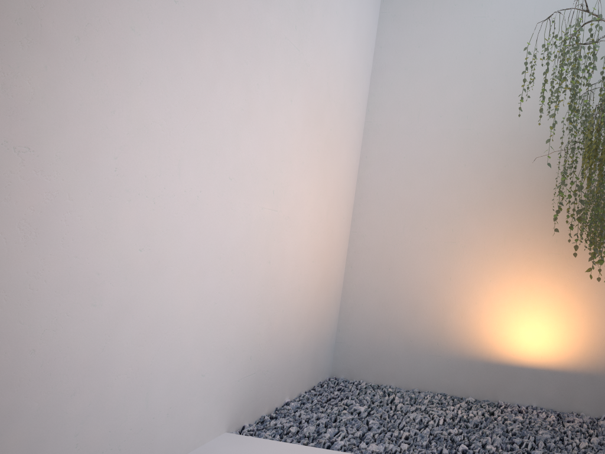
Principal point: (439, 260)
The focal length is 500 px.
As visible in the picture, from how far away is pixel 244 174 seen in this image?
2321 mm

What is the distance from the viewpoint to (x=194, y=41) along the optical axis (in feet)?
6.11

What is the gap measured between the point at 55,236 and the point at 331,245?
7.19ft

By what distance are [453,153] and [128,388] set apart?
271cm

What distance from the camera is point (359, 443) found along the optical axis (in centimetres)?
257

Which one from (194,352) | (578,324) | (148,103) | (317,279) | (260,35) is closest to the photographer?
(148,103)

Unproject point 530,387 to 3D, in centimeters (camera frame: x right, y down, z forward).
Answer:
(68, 95, 371)

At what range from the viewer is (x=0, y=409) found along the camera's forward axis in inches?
51.4

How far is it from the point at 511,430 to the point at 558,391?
0.72 meters

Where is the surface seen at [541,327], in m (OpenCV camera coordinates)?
(0.75, 0.50, 3.71)

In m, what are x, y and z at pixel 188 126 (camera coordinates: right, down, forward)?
(-0.98, -0.51, 1.89)

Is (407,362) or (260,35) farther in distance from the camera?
(407,362)

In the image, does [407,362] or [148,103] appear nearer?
[148,103]

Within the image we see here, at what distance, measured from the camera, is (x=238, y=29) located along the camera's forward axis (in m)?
2.13

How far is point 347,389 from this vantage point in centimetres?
359

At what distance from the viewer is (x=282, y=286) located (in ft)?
9.41

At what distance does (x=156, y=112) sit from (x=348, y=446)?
177cm

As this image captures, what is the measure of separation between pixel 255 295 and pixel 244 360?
337mm

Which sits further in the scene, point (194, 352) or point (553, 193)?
point (553, 193)

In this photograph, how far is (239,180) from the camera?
7.49 feet

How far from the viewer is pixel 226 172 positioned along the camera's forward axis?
2176 millimetres

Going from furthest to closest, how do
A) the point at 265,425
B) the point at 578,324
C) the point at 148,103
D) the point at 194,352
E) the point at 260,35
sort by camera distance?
the point at 578,324 → the point at 265,425 → the point at 260,35 → the point at 194,352 → the point at 148,103

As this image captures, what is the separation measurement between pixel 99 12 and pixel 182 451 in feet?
5.51
